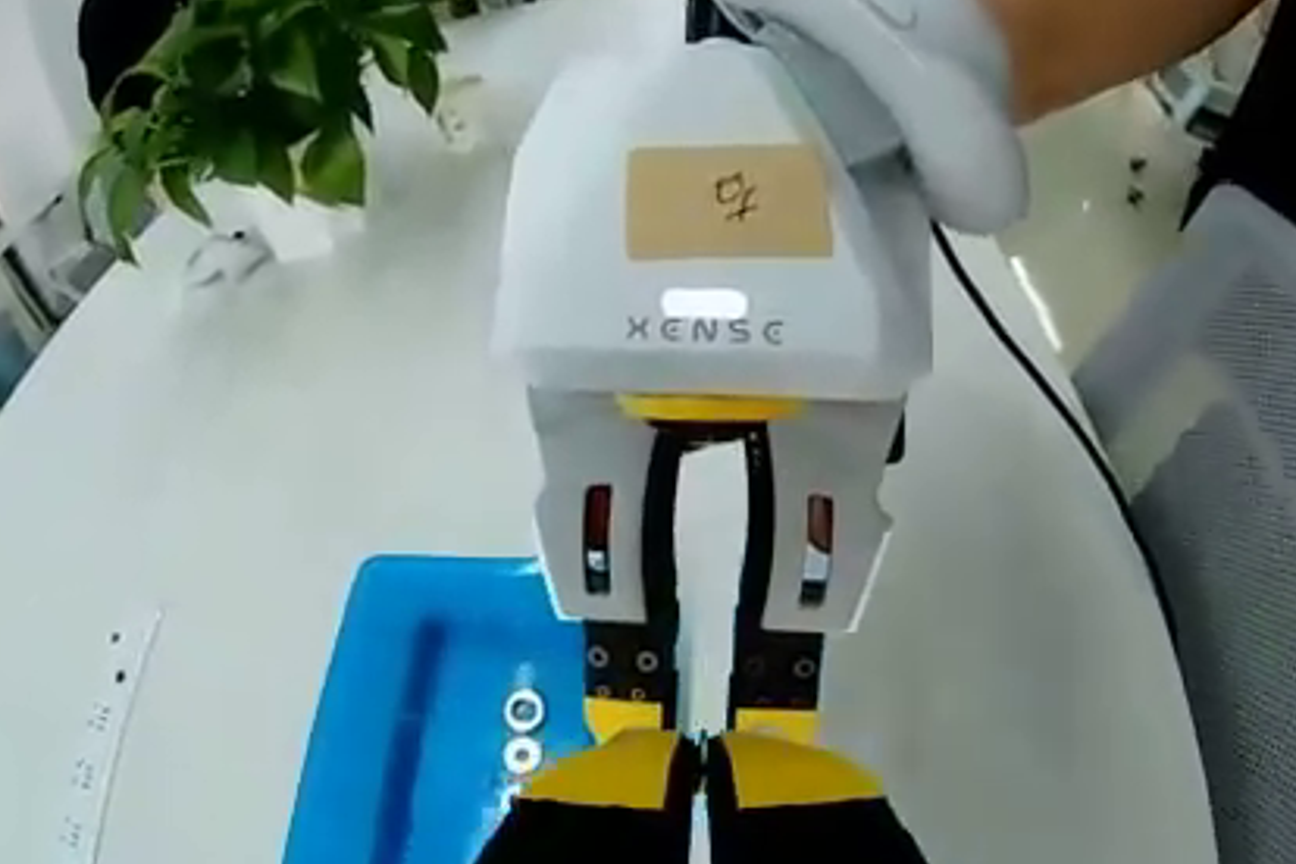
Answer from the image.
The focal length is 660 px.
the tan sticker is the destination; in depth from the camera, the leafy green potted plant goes closer
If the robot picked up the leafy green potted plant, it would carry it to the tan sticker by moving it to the right in the frame.
